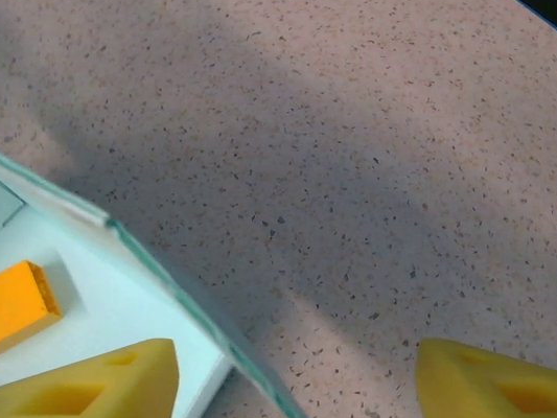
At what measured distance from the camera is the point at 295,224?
231 mm

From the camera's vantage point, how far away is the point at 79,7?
28.9 cm

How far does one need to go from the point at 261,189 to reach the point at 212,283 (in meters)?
0.060

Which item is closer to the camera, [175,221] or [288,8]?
[175,221]

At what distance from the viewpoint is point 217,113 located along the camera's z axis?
0.846ft

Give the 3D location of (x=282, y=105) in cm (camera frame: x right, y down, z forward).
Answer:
(0.3, -6.7, 26.2)

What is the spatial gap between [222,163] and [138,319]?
3.85 inches

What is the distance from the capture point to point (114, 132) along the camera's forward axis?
251 mm

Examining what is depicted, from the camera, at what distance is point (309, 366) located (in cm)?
20.3

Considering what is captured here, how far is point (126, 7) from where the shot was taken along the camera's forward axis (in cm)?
29.0

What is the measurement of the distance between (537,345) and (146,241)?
215mm

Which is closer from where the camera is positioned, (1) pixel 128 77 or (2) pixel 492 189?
(2) pixel 492 189

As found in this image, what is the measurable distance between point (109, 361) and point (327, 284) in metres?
0.151

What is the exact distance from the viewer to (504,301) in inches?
8.55

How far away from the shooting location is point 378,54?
10.99 inches

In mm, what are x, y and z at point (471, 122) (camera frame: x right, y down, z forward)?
(125, -56, 260)

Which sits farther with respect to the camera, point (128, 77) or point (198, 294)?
point (128, 77)

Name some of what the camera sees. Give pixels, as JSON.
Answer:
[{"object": "thin upright panel", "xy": [162, 264]}]
